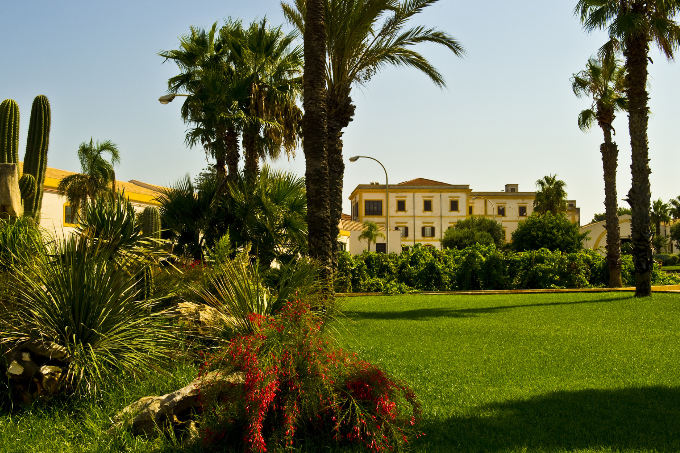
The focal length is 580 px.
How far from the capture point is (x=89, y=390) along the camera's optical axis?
5406 mm

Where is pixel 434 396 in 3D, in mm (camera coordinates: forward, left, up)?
(5959, -974, -1752)

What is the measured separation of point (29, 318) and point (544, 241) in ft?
111

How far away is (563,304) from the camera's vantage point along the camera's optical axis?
16.0m

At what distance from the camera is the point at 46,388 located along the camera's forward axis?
5.30 metres

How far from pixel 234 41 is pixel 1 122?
8139 millimetres

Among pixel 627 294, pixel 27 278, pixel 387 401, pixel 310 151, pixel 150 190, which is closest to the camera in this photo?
pixel 387 401

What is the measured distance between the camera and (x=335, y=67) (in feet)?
51.5

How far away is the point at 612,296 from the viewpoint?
1841 centimetres

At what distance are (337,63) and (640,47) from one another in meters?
9.68

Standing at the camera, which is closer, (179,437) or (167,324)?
(179,437)

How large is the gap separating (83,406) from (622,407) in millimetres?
5030

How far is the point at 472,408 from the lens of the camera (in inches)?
216

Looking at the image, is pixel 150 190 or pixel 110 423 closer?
pixel 110 423

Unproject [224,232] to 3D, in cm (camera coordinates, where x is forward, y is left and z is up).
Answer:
(1269, 253, -13)

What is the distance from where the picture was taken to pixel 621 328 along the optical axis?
35.3 feet

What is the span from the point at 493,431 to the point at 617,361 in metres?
3.72

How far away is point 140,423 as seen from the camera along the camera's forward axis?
471cm

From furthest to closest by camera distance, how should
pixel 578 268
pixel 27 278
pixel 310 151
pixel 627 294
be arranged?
1. pixel 578 268
2. pixel 627 294
3. pixel 310 151
4. pixel 27 278

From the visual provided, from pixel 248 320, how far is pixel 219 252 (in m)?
1.78

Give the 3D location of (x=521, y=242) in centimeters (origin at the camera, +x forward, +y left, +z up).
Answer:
(3752, -1176, -107)

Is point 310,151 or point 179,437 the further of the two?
point 310,151

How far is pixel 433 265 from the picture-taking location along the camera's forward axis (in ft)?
78.1
